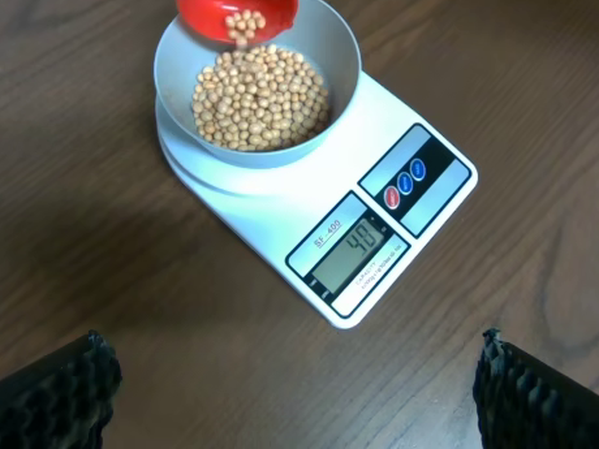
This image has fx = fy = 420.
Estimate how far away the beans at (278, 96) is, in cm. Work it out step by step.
Real size ~ 9.0 cm
Opposite edges: (191, 106), (327, 91)
Size in pixels = sqrt((327 - 191)**2 + (106 - 91)**2) = 137 px
Depth = focal length * real size / size in pixels = 420 * 9.0 / 137 = 27.6 cm
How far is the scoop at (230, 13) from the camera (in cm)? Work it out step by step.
Real size ~ 6.5 cm
Opposite edges: (179, 13), (296, 13)
Size in pixels = 296 - 179 = 117 px
Depth = focal length * real size / size in pixels = 420 * 6.5 / 117 = 23.3 cm
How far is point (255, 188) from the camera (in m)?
0.27
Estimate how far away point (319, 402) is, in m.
0.27
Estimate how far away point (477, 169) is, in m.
0.32
